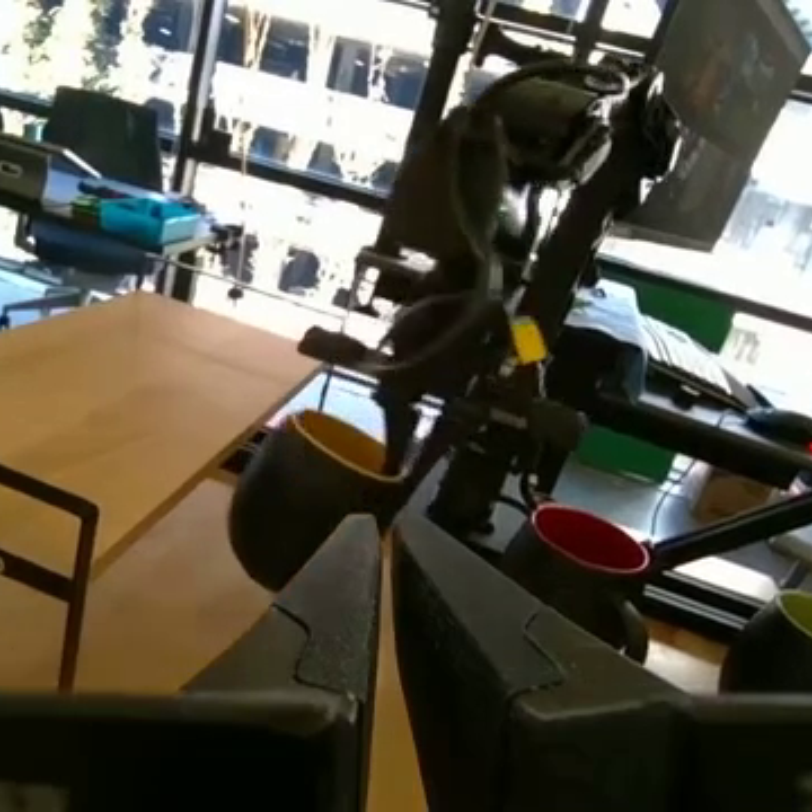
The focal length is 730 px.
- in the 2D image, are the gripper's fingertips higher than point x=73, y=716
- yes
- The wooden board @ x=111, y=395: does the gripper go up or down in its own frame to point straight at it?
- down
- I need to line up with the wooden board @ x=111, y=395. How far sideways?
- 13.7 cm to the left
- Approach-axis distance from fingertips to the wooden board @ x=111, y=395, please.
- 34.0 cm
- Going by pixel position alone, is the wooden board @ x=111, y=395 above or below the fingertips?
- above
